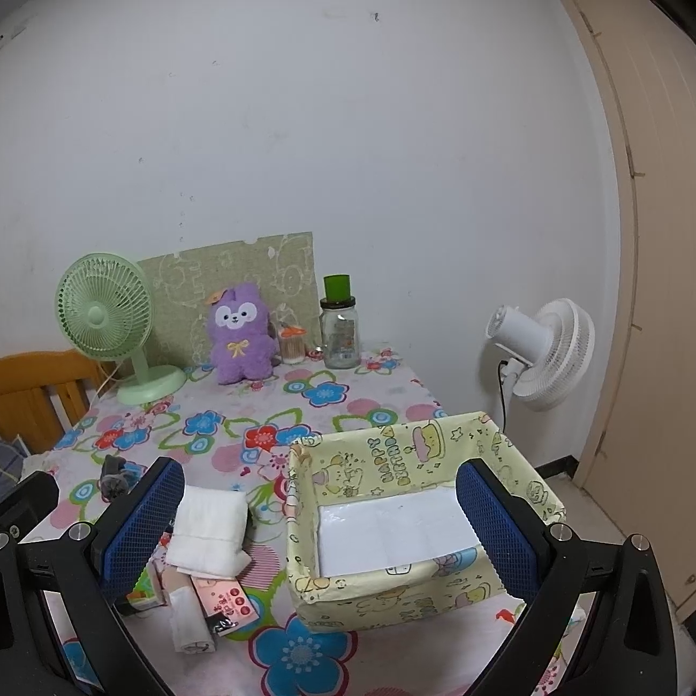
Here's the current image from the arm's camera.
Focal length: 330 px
Which object has the greater depth, the folded white cloth or the white floor fan? Return JSON.
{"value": "white floor fan"}
Looking at this photo, what's the depth of the yellow cartoon-print box, in meters? Return JSON.
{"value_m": 0.301}
which is deeper the purple plush toy or the rolled white pack
Return JSON.
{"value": "purple plush toy"}
Taking depth into account, what's the distance between the rolled white pack near (188,616) and the purple plush toy near (239,335), in meters? Return JSON.
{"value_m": 0.538}
